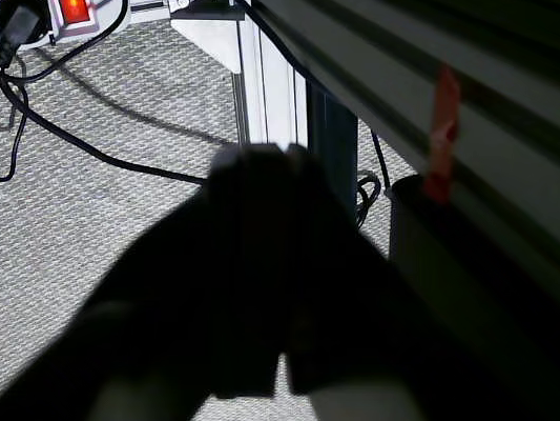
Find the real distance, not the image one, between the point at (261, 17) and the point at (140, 209). A rough figure will do. Tell me briefly.
Answer:
Around 11 inches, point to point.
Find the real distance, not the image one, between the point at (20, 332) and the point at (3, 57). A rough figure will do. Tell me briefly.
Answer:
Around 14 inches, point to point.
Find the real distance, not the image one, between the point at (168, 85) and the point at (460, 52). A rough figure will do. Tell me briefly.
Answer:
Around 16 inches, point to point.
Which sits in front relative to the camera, the point at (21, 151) or the point at (20, 332)? Tell me briefly.
Answer:
The point at (21, 151).
Looking at this photo, is the point at (140, 209) or the point at (3, 57) farther from where the picture was taken? Tell me briefly.
Answer:
The point at (140, 209) is the farther one.
Does the point at (261, 17) fall at a range of less than 30 inches from the camera?
Answer:
Yes
Check whether the distance from the camera to the point at (460, 52) exceeds 12 inches.
Answer:
No
